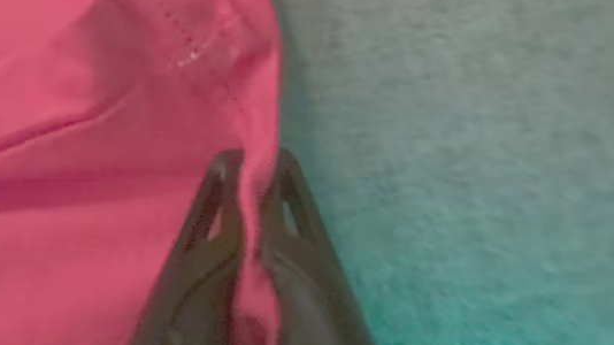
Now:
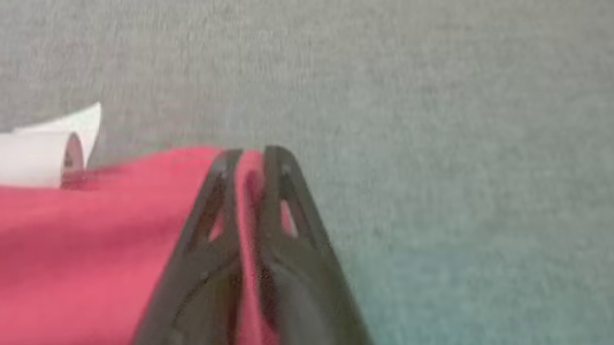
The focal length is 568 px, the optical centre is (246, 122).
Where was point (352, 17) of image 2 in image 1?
out of view
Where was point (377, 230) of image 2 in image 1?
out of view
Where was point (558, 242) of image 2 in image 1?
out of view
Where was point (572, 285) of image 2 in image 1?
out of view
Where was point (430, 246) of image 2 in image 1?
out of view
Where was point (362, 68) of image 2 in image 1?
out of view
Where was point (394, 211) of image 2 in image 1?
out of view
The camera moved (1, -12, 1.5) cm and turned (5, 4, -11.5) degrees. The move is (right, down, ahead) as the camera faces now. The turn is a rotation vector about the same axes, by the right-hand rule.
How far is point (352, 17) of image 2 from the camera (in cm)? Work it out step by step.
Same point in image 1: out of view, so can't triangulate
Estimated depth ~ 20.0 cm
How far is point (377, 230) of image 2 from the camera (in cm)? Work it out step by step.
Same point in image 1: out of view, so can't triangulate
Estimated depth ~ 15.6 cm
